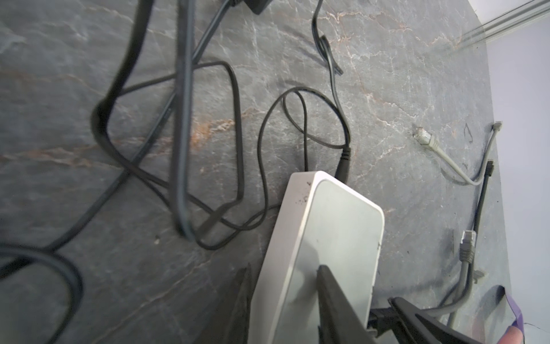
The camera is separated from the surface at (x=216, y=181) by 0.098 meters.
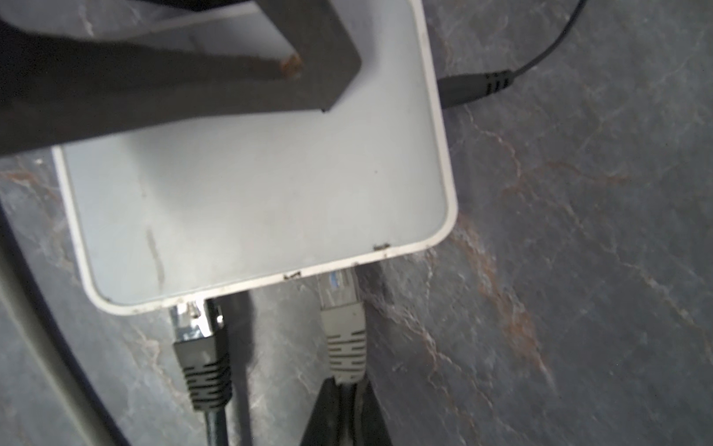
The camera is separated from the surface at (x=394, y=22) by 0.080 meters.
